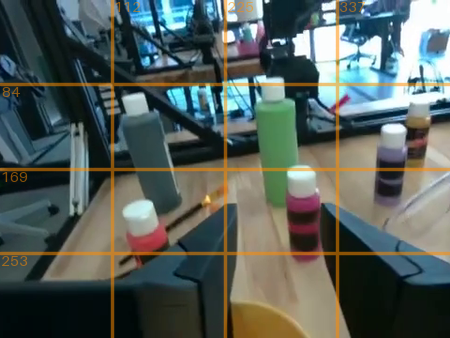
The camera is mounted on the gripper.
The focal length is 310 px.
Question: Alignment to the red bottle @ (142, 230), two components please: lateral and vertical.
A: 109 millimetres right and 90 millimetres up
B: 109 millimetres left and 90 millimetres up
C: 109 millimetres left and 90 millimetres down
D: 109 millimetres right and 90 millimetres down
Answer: C: 109 millimetres left and 90 millimetres down

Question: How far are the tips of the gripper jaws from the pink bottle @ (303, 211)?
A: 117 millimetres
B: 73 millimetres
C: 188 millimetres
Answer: C: 188 millimetres

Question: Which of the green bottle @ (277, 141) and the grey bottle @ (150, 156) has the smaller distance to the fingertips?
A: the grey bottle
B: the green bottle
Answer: B: the green bottle

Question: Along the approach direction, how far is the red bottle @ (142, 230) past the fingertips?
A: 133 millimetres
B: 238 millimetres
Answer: A: 133 millimetres

